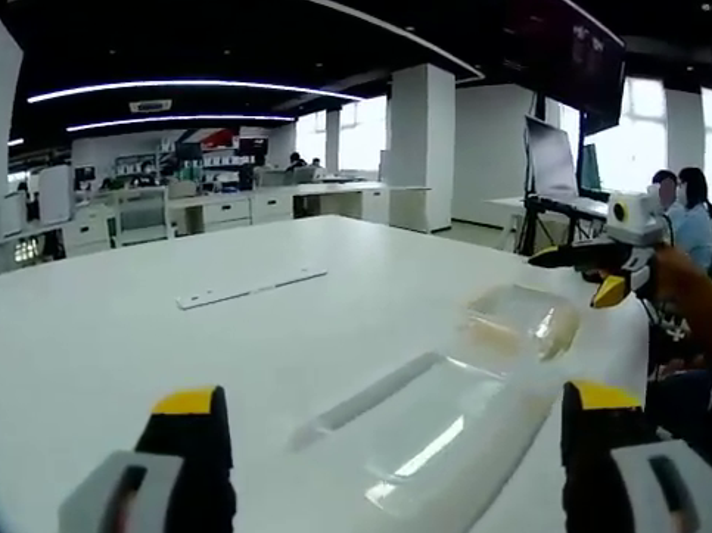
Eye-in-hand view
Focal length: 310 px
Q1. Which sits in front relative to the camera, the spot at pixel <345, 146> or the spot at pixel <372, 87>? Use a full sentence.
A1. Between the spot at pixel <345, 146> and the spot at pixel <372, 87>, the one that comes first in depth is the spot at pixel <372, 87>.

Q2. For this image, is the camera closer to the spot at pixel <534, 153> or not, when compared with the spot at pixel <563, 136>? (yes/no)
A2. Yes

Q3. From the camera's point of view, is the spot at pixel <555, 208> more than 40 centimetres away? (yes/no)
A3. Yes

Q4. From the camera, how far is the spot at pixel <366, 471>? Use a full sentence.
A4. The image puts the spot at pixel <366, 471> at a depth of 19.4 centimetres.

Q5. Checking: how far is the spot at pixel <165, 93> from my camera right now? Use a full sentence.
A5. In camera coordinates, the spot at pixel <165, 93> has a depth of 444.3 centimetres.

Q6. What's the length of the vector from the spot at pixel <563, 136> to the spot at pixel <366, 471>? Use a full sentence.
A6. The straight-line distance between the spot at pixel <563, 136> and the spot at pixel <366, 471> is 114.6 centimetres.

